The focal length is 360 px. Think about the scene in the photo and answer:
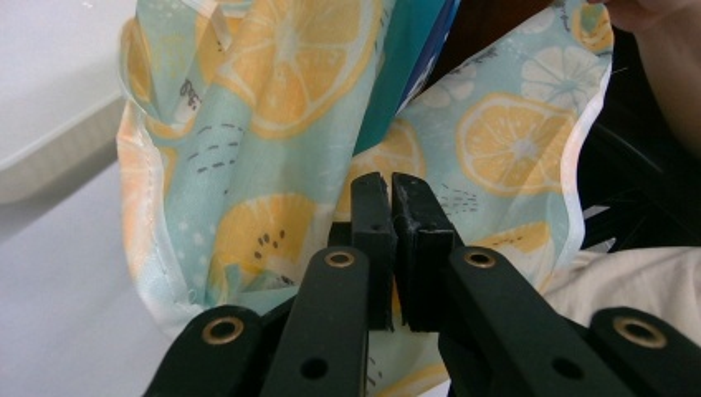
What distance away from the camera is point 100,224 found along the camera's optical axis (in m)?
0.21

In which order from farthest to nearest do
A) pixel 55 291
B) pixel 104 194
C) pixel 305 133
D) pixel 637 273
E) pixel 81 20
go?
pixel 637 273 → pixel 81 20 → pixel 104 194 → pixel 55 291 → pixel 305 133

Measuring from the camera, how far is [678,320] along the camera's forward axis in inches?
9.86

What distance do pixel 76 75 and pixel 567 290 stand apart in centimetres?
40.6

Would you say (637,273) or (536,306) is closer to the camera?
(536,306)

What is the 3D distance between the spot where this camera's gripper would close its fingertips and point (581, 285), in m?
0.28

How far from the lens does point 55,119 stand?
0.22 metres

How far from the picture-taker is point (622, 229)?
130.1cm

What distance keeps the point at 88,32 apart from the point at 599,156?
525mm

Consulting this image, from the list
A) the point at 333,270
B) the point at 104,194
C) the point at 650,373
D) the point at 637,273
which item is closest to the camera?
the point at 650,373

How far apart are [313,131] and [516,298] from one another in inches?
3.39

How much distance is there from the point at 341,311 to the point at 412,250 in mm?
27

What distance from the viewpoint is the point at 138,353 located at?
0.605 ft

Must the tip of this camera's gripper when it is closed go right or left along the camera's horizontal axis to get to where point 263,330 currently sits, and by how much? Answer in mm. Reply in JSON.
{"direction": "left", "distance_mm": 25}

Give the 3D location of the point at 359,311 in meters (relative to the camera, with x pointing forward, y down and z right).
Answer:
(0.061, 0.019, 0.002)

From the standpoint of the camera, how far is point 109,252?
20.1 centimetres

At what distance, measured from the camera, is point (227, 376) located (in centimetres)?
5.1

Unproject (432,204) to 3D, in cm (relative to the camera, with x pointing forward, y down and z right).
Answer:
(9.2, 0.1, 2.1)

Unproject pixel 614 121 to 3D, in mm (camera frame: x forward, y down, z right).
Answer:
(414, -90, 307)

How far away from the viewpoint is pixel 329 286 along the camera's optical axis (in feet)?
0.22

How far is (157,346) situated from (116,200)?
9.0 centimetres

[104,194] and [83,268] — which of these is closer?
[83,268]

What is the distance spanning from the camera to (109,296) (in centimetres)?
19.1

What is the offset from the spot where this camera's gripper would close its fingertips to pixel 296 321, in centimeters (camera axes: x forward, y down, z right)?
(-5.3, 1.8, -1.9)

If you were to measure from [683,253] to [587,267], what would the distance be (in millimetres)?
72

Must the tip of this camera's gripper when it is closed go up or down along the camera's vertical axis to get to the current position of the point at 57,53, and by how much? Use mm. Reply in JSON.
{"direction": "up", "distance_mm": 100}

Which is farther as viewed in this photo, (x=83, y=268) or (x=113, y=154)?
(x=113, y=154)
